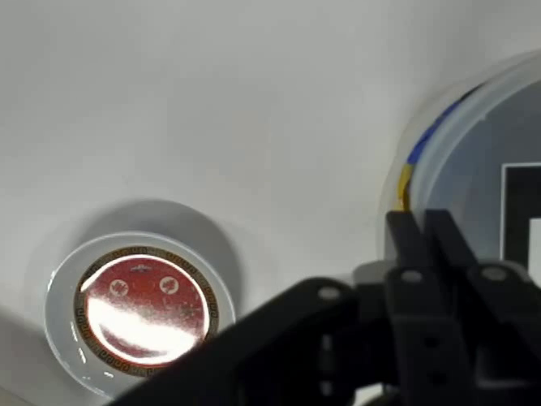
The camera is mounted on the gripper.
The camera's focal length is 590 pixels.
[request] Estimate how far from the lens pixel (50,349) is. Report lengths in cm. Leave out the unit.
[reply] 30.1
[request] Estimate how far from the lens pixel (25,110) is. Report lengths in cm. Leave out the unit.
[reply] 26.6
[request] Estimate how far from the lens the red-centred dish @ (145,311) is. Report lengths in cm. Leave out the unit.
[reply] 28.5
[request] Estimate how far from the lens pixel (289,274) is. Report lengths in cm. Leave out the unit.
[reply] 28.1
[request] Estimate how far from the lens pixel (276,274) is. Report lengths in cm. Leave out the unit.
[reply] 28.1
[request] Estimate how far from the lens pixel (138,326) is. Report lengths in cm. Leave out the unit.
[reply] 28.7
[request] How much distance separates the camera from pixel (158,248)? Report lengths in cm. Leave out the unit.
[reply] 27.4
